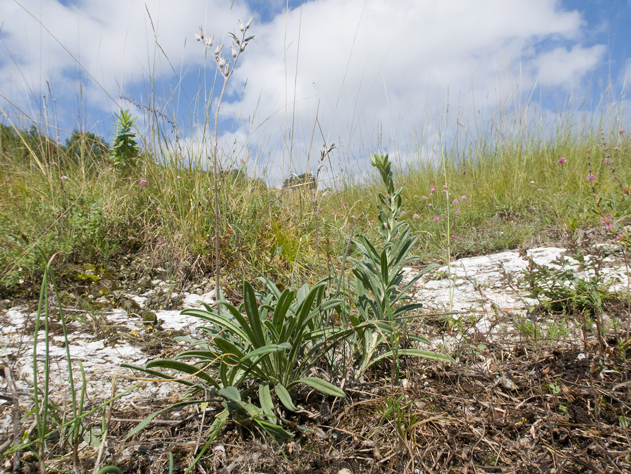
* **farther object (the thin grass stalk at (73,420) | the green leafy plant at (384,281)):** The green leafy plant.
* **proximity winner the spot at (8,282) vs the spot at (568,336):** The spot at (568,336).
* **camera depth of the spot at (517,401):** 46.6 cm.
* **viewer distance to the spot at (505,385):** 49.2 cm.
